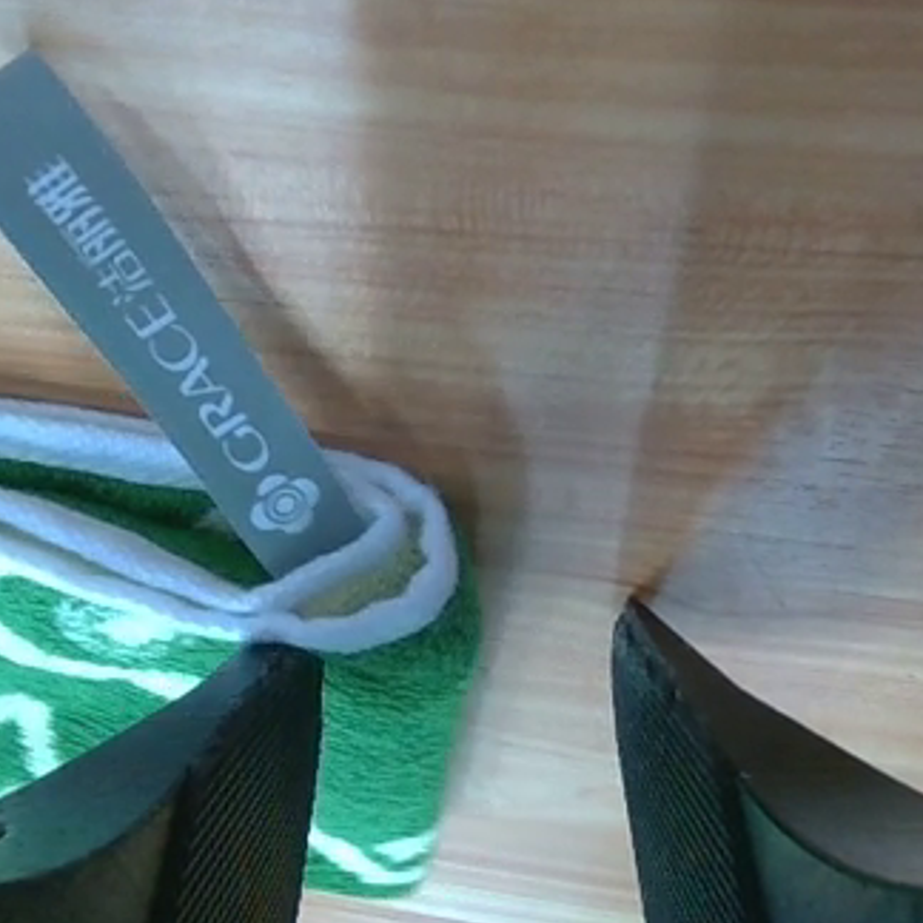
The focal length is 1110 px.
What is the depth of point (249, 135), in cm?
9.4
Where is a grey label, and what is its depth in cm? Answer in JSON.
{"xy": [18, 141], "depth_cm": 9.6}
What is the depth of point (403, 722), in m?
0.157
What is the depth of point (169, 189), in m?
0.101
